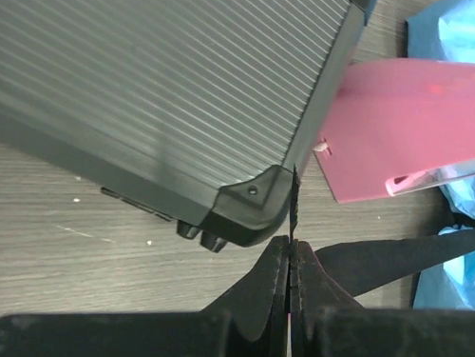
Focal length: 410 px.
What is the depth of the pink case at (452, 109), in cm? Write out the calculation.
Real span ~ 8.2 cm
Edges: (444, 62), (465, 176)
Span in pixels = sqrt((465 - 444)**2 + (176 - 62)**2) = 116 px
Distance = focal length * real span / span in pixels = 410 * 8.2 / 116 = 29.0 cm
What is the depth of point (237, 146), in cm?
21.9
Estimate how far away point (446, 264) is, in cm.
39.5
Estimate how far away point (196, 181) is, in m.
0.208
